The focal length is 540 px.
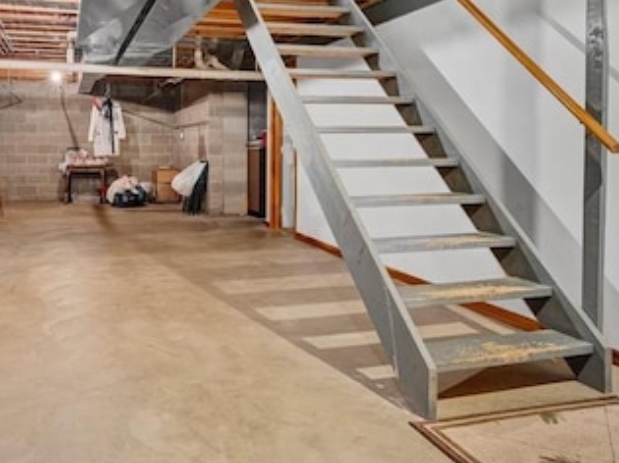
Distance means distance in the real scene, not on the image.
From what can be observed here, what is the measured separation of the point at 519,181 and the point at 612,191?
0.53 metres

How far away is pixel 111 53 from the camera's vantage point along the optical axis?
15.8ft

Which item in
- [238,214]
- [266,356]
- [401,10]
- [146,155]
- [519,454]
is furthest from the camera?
[146,155]

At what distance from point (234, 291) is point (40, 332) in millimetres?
1369

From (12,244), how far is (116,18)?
2.97 meters

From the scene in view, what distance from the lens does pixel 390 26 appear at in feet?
13.6

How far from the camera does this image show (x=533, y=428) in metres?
2.17

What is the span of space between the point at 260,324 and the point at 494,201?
140cm

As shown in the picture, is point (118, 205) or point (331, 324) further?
point (118, 205)

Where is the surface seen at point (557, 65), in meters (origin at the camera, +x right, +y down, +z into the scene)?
(1.22, -0.85, 2.87)

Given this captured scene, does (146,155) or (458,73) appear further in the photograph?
(146,155)

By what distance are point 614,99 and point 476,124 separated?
87cm

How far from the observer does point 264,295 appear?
12.3ft

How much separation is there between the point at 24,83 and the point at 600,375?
9.24 m

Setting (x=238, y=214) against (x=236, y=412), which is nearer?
(x=236, y=412)

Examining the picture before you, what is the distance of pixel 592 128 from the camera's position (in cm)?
236

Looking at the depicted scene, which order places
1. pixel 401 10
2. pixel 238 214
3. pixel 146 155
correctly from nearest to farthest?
pixel 401 10
pixel 238 214
pixel 146 155

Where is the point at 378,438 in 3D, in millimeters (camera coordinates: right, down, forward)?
(210, 690, 2019)

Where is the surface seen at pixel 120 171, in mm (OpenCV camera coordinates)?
(-3464, -1091, 9371)

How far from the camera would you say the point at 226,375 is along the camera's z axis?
8.03ft

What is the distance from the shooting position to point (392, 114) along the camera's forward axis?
15.0 feet

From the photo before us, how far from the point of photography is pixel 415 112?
325 centimetres

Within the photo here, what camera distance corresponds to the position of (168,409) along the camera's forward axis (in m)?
2.11
